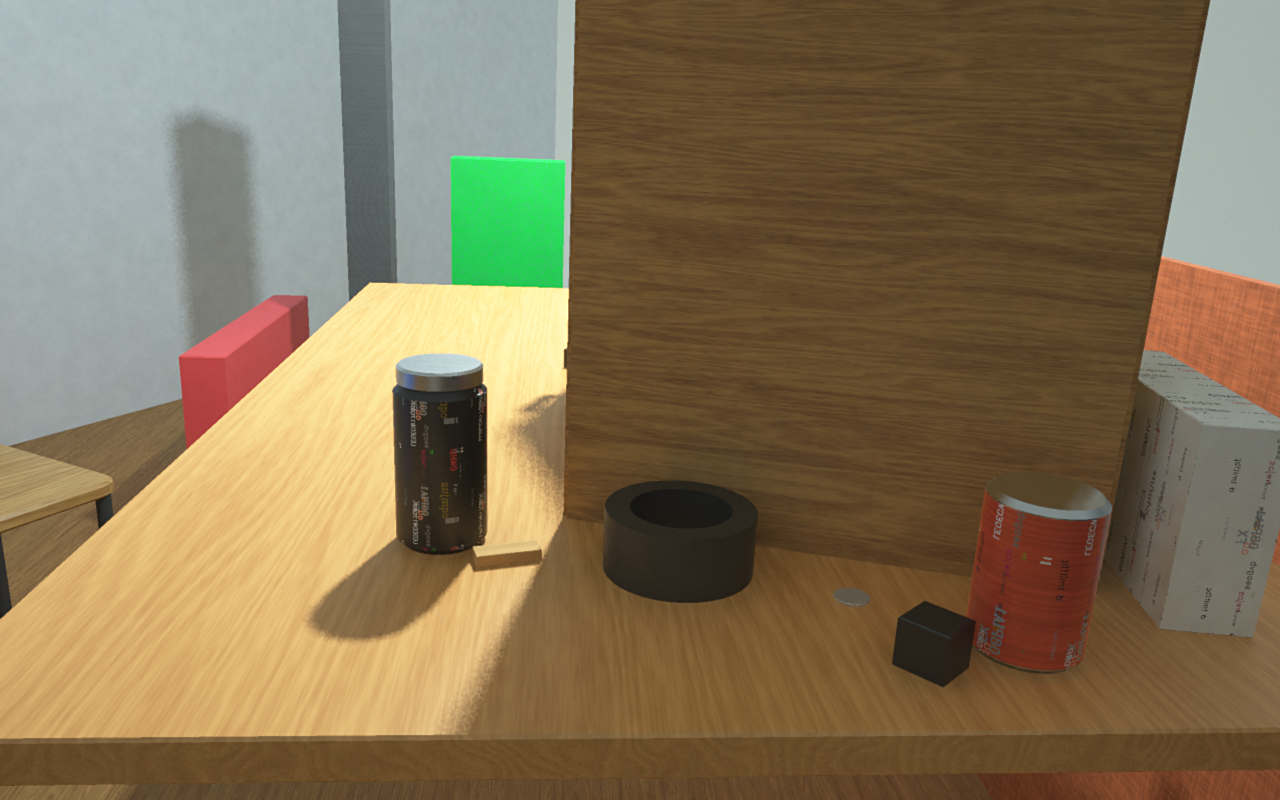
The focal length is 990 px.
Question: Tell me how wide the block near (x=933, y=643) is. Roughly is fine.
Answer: roughly 5 cm

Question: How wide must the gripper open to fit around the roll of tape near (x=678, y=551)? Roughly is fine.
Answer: roughly 11 cm

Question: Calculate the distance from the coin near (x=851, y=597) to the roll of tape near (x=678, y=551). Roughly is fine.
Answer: roughly 13 cm

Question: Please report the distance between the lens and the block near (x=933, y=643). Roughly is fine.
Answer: roughly 60 cm

